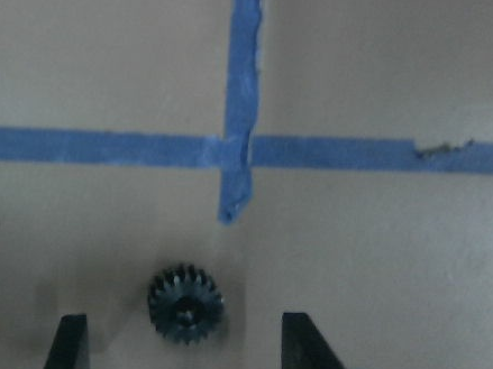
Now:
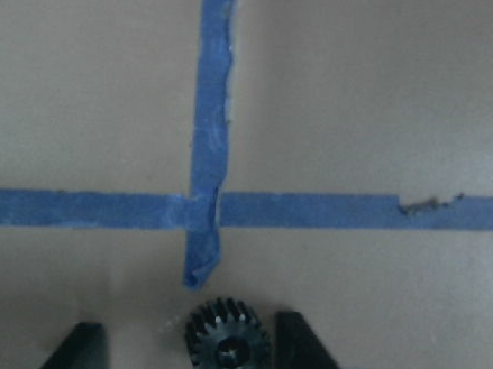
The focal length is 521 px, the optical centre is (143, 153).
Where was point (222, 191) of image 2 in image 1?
[254, 134]
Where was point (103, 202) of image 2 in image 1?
[147, 143]
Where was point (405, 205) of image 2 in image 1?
[421, 150]
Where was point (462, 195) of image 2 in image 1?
[472, 141]
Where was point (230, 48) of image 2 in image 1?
[260, 6]
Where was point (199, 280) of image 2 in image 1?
[233, 217]
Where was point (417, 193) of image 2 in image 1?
[430, 138]
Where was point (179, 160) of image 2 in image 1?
[214, 105]
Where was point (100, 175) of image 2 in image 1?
[144, 118]
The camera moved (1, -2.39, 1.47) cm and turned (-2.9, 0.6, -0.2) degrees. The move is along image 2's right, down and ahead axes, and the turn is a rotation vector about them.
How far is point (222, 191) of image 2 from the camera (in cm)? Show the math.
Same point in image 1: (254, 134)
Lens distortion: small
Corrected for the turn = (254, 134) rotated by (2.9, -0.6, 0.2) degrees = (249, 108)
Shift in y = 108 − 191 = -83 px
Pixels from centre = 108 − 153 = -45 px
Depth = (focal length × move down − pixels from centre × move ahead) ÷ shift = (521 × (-2.39) − (-45) × 1.47) ÷ (-83) = (-1245.19 − (-66.15)) ÷ (-83) = -1179.04 ÷ (-83) = 14.2 cm
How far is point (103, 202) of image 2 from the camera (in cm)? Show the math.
Same point in image 1: (147, 143)
Lens distortion: small
Corrected for the turn = (147, 143) rotated by (2.9, -0.6, 0.2) degrees = (142, 117)
Shift in y = 117 − 202 = -85 px
Pixels from centre = 117 − 153 = -36 px
Depth = (focal length × move down − pixels from centre × move ahead) ÷ shift = (521 × (-2.39) − (-36) × 1.47) ÷ (-85) = (-1245.19 − (-52.92)) ÷ (-85) = -1192.27 ÷ (-85) = 14.0 cm
